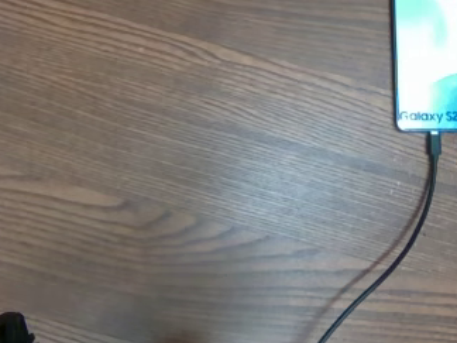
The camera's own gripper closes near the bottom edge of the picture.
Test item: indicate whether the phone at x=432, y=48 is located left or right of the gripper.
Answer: Right
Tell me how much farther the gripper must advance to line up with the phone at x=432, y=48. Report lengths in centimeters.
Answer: 37.6 cm
